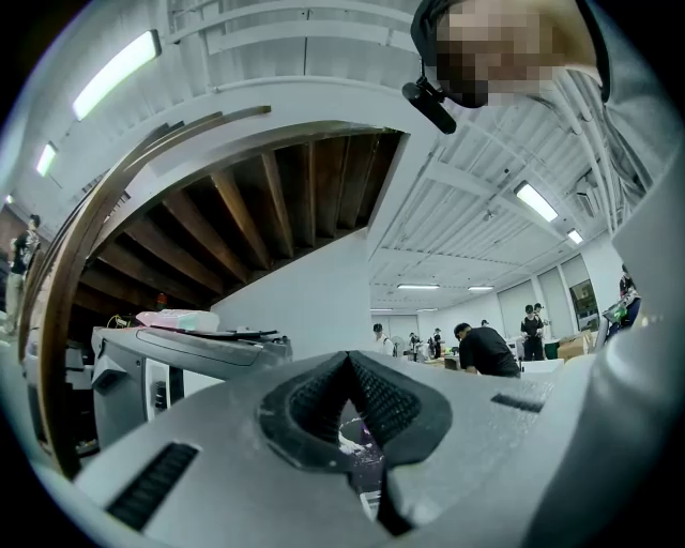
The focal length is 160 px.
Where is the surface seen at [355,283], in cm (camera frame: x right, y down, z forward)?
(13.6, 13.5, 189.1)

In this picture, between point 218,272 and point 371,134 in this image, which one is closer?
point 371,134

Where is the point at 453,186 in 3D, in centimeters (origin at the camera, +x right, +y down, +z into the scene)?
(127.0, -99.3, 154.8)

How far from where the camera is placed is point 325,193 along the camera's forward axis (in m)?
1.309

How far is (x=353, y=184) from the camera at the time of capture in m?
1.394

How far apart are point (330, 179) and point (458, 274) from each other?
14.270ft

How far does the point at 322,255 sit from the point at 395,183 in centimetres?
110.3

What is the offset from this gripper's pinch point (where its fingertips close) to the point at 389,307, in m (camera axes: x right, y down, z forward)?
(1.537, 1.195, 5.288)

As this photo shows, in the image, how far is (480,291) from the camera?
15.593 feet

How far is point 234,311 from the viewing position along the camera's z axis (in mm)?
1506

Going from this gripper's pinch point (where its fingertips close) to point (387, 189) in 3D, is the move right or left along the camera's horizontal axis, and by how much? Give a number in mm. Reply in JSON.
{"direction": "right", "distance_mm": 405}

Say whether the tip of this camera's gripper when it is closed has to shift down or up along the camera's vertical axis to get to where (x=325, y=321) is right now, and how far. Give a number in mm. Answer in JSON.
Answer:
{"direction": "down", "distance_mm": 474}

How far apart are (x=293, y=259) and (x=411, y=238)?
1938mm

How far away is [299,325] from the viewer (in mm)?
1575

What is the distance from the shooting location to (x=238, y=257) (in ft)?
4.435

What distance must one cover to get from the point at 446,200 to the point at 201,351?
2472 millimetres

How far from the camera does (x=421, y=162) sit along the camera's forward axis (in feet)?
3.633

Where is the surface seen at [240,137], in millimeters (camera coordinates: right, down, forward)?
(-586, -758, 657)

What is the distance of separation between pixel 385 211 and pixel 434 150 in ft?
2.573

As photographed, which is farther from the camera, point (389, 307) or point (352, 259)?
point (389, 307)

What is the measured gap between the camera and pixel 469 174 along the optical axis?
4.373 ft

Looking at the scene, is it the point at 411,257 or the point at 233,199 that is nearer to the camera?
the point at 233,199

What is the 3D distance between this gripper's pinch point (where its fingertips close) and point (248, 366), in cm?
39.6

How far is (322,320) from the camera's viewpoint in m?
1.648

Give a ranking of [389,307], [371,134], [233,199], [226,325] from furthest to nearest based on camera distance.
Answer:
[389,307]
[226,325]
[371,134]
[233,199]

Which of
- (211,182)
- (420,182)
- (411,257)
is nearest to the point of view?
(211,182)

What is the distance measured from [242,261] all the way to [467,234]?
10.934ft
